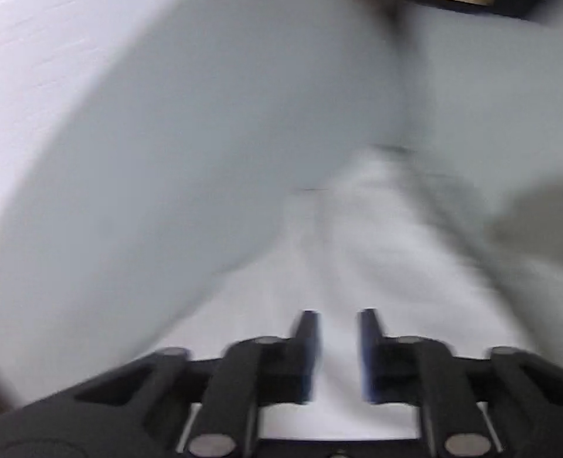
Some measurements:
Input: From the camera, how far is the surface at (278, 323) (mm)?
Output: The surface at (278, 323) sits about 339 mm away.
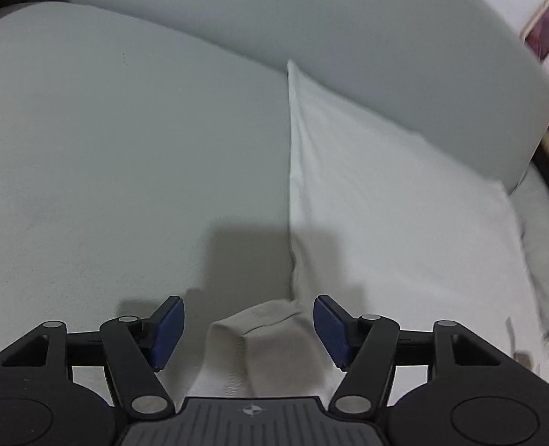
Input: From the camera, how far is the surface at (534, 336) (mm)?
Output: The surface at (534, 336) sits about 337 mm away.
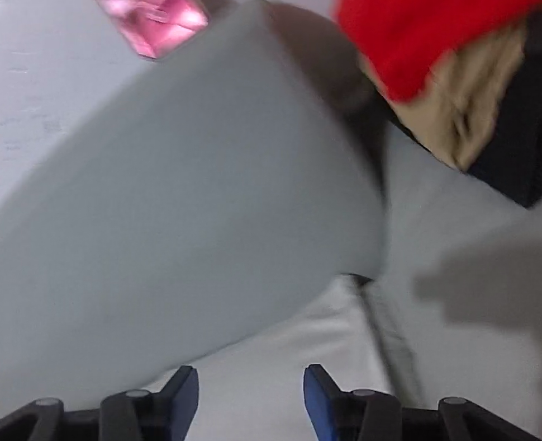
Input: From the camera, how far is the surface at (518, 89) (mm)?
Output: The surface at (518, 89) sits about 198 mm away.
